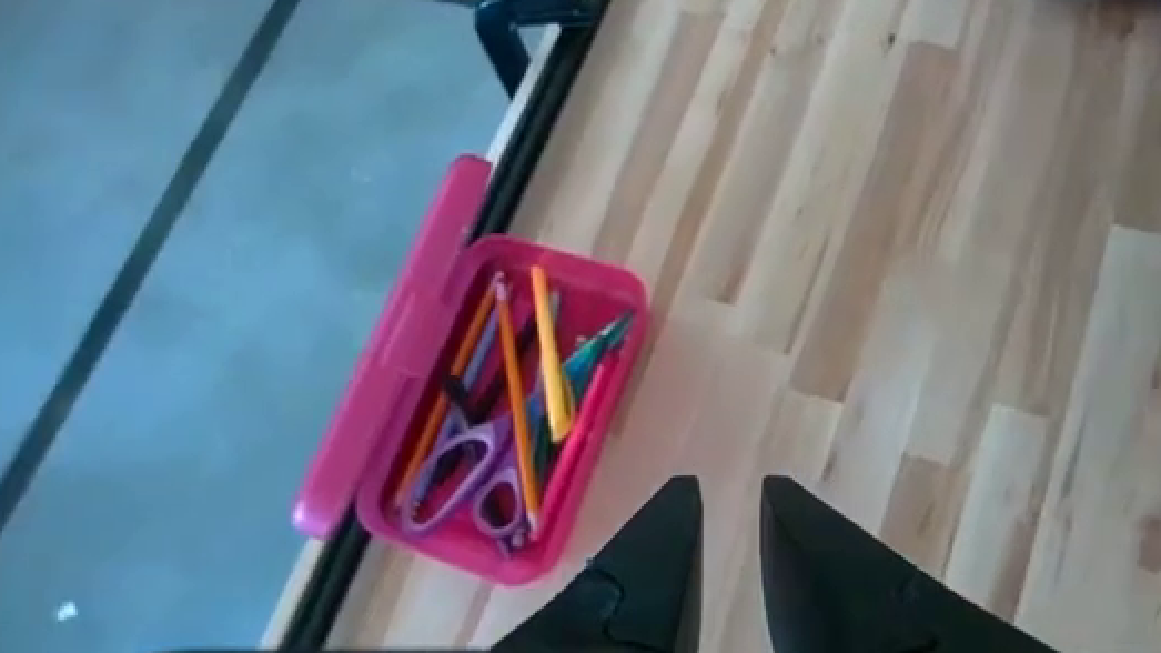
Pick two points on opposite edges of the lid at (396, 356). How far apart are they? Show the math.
Real size ~ 21.5 cm
Edge pixels: (313, 536), (488, 162)
Size in the image = sqrt((488 - 313)**2 + (536 - 162)**2) = 413 px
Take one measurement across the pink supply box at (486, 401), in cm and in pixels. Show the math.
Real size ~ 22.3 cm
Edge pixels: (418, 549), (555, 251)
Size in the image = sqrt((555 - 418)**2 + (549 - 251)**2) = 328 px
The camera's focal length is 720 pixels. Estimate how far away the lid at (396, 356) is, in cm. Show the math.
Distance from the camera = focal length * real size / size in the image = 720 * 21.5 / 413 = 37.5 cm
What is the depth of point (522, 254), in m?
0.520
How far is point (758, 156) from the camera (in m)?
0.535
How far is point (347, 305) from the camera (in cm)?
152.0
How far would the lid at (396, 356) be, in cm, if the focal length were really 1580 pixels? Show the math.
Distance from the camera = focal length * real size / size in the image = 1580 * 21.5 / 413 = 82.3 cm
